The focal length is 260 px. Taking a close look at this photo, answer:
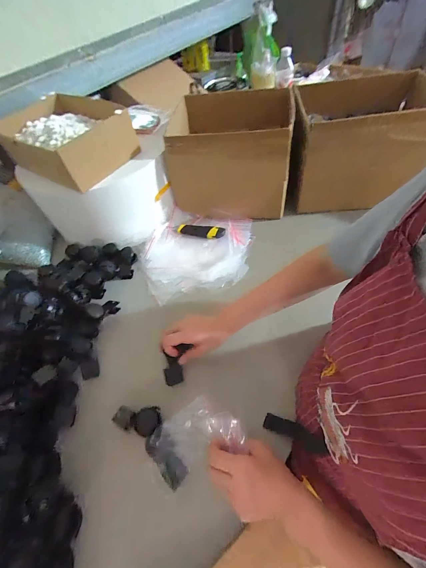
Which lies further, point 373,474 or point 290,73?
point 290,73

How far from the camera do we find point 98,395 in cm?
51.3

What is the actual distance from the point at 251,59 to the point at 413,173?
3.674 ft

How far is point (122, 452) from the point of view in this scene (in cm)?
45.3

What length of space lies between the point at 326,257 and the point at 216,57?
4.961 ft

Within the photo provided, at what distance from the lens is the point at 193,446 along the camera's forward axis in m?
0.411

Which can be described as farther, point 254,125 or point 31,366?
point 254,125

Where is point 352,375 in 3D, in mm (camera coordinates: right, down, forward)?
(132, 86, 245)

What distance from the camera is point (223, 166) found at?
66.8 cm

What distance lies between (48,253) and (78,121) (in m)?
0.371

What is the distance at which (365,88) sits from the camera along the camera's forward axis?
719 millimetres

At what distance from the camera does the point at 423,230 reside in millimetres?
230

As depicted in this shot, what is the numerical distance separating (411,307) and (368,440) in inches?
4.66

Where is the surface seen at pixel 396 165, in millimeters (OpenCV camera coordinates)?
(452, -291, 638)

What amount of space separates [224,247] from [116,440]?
493 mm

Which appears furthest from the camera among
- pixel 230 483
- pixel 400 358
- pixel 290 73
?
pixel 290 73

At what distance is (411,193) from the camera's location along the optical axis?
320mm

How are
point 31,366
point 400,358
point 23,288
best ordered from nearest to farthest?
point 400,358, point 31,366, point 23,288

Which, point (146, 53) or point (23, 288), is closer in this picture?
point (23, 288)

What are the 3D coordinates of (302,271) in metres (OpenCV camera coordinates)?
(0.163, -0.023, 0.474)

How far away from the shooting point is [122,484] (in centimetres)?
42.5

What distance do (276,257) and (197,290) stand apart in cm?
22.0

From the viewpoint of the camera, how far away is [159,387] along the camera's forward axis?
1.677ft
